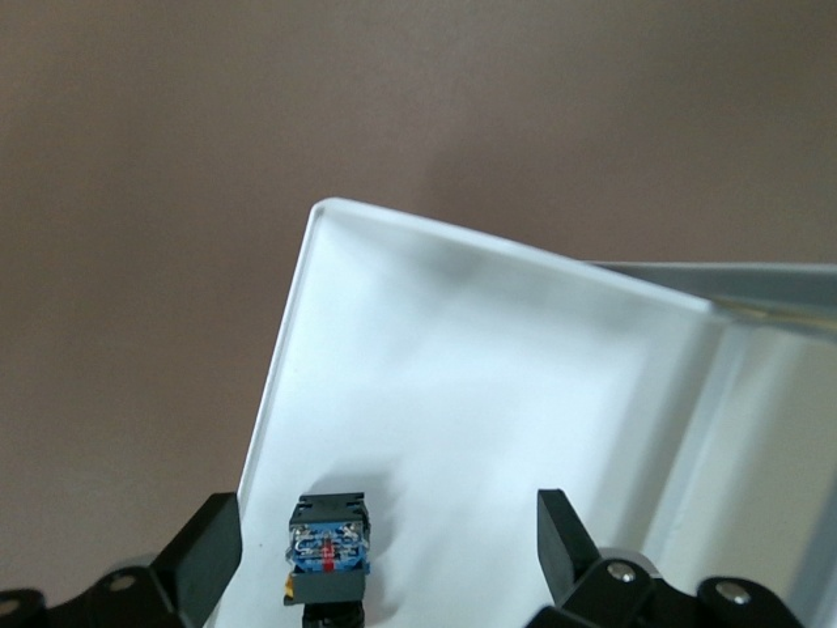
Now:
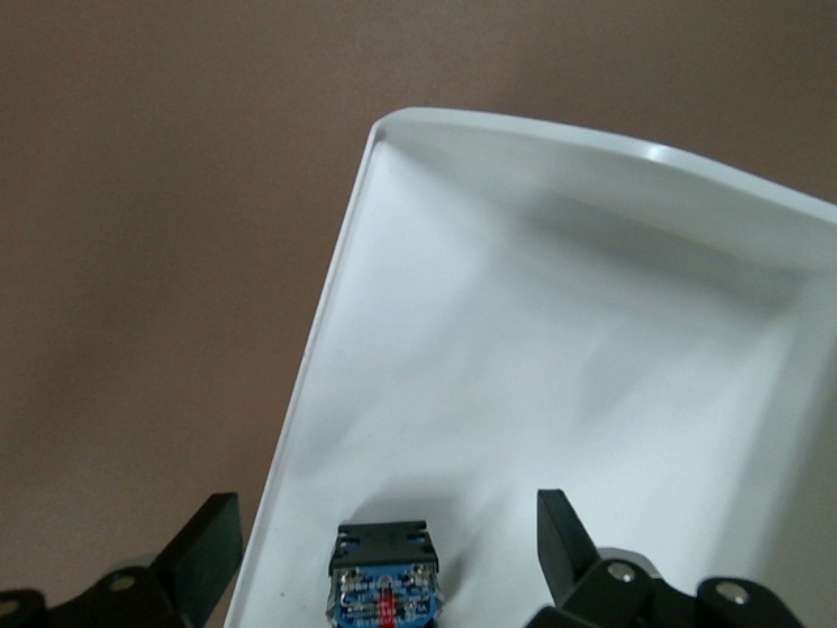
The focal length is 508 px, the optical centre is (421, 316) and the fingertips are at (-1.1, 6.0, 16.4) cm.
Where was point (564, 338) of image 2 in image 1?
[469, 360]
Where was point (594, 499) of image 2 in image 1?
[493, 478]
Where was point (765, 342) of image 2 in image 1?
[620, 365]
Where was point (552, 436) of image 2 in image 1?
[459, 431]
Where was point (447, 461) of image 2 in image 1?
[379, 448]
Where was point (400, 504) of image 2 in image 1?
[345, 479]
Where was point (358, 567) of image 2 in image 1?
[307, 523]
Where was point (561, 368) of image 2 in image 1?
[467, 382]
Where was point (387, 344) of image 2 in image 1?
[332, 364]
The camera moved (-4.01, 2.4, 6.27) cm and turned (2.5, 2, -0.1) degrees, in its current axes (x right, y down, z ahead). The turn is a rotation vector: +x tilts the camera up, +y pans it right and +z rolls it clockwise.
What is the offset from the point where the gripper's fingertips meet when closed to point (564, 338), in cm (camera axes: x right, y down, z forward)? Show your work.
In image 1: (469, 360)
Lens distortion: small
Corrected for the turn = (469, 360) rotated by (-2.5, -2, 0.1) degrees = (451, 382)
Parallax in x = 451 − 564 = -113 px
Pixels from centre = 451 − 421 = 30 px
Depth = (focal length × move right − pixels from centre × move ahead) ÷ parallax = (508 × (-4.01) − 30 × 6.27) ÷ (-113) = (-2037.08 − 188.1) ÷ (-113) = -2225.18 ÷ (-113) = 19.7 cm
Right of the camera = (x − centre x) × depth ÷ focal length = (564 − 421) × 19.7 ÷ 508 = 5.5 cm
Down from the camera = (y − centre y) × depth ÷ focal length = (338 − 316) × 19.7 ÷ 508 = 0.9 cm
From the fingertips = (right, down, depth) − fingertips = (5.5, 0.9, 19.7) − (-1.1, 6.0, 16.4) = (6.6, -5.1, 3.3) cm
Between the fingers? no
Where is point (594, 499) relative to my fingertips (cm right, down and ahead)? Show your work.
In image 1: (493, 478)
Lens distortion: small
Corrected for the turn = (493, 478) rotated by (-2.5, -2, 0.1) degrees = (476, 502)
Parallax in x = 476 − 594 = -118 px
Pixels from centre = 476 − 421 = 55 px
Depth = (focal length × move right − pixels from centre × move ahead) ÷ parallax = (508 × (-4.01) − 55 × 6.27) ÷ (-118) = (-2037.08 − 344.85) ÷ (-118) = -2381.93 ÷ (-118) = 20.2 cm
Right of the camera = (x − centre x) × depth ÷ focal length = (594 − 421) × 20.2 ÷ 508 = 6.9 cm
Down from the camera = (y − centre y) × depth ÷ focal length = (499 − 316) × 20.2 ÷ 508 = 7.3 cm
From the fingertips = (right, down, depth) − fingertips = (6.9, 7.3, 20.2) − (-1.1, 6.0, 16.4) = (8.0, 1.3, 3.8) cm
Between the fingers? no
